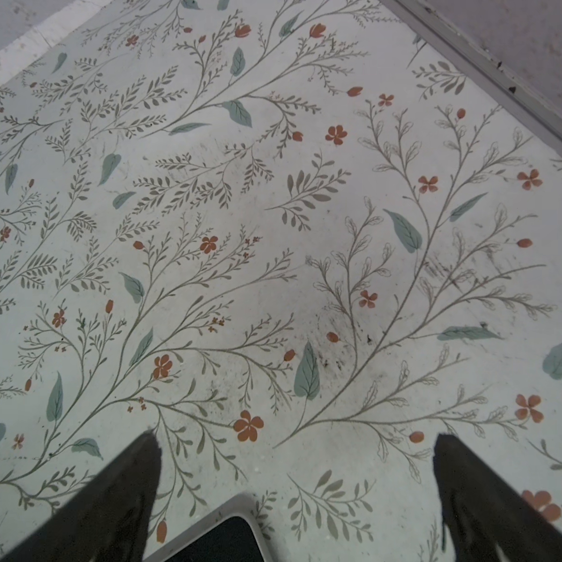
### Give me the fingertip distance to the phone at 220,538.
Roughly 5.6 in.

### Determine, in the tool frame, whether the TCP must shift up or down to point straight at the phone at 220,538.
Down.

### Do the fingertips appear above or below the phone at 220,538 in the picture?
Above.

